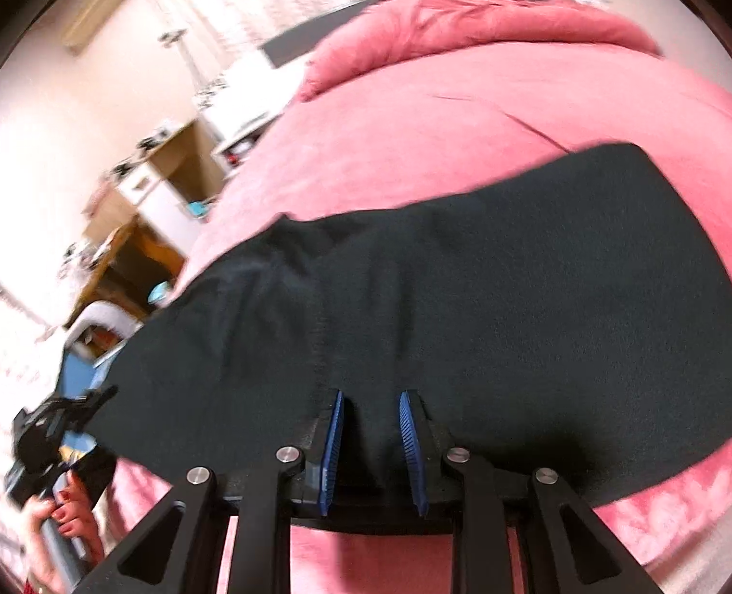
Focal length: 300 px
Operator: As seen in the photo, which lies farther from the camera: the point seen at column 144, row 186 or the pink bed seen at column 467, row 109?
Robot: point seen at column 144, row 186
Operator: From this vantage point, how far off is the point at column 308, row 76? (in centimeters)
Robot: 89
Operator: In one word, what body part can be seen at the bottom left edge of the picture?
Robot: Hand
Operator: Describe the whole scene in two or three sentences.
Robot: A piece of dark fabric is stretched out above a soft pink surface, with a black two-fingered gripper at the bottom centre close to its lower edge. On the left, a hand with red nails holds another dark device near the fabric's far end. Cluttered furniture stands against a pale wall in the blurry background.
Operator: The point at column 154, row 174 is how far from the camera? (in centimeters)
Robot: 124
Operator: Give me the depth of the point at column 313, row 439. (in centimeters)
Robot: 8
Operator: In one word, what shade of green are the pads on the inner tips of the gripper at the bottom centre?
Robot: Blue
